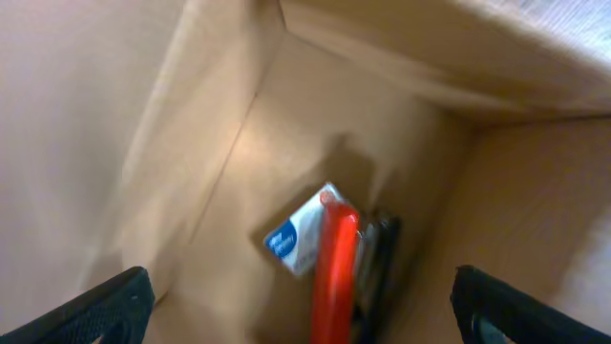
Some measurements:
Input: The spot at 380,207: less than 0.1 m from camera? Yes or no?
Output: No.
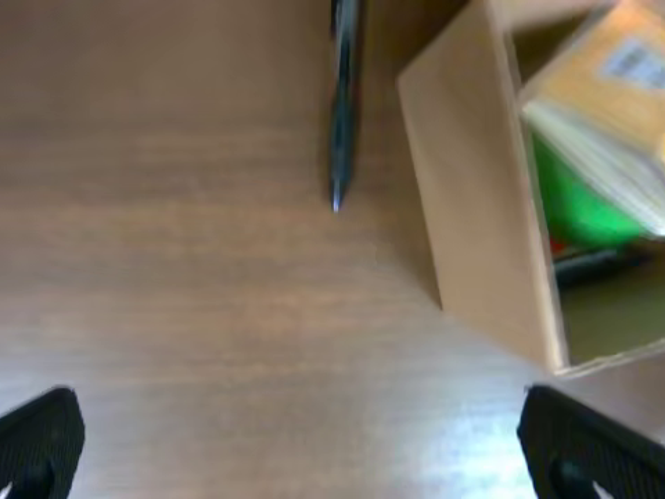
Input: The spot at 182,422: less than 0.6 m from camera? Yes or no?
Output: Yes.
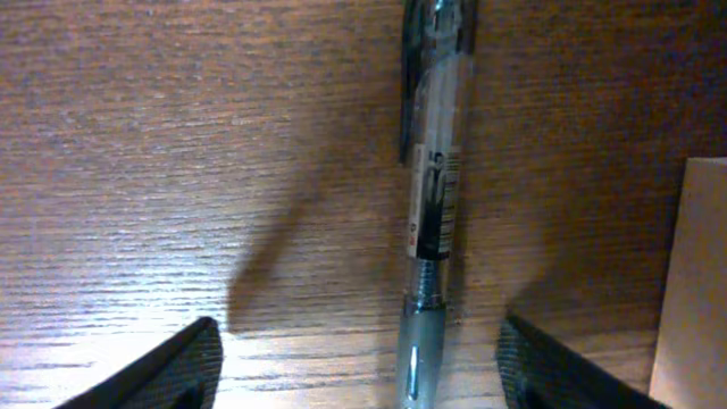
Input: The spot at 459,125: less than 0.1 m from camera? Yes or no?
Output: Yes.
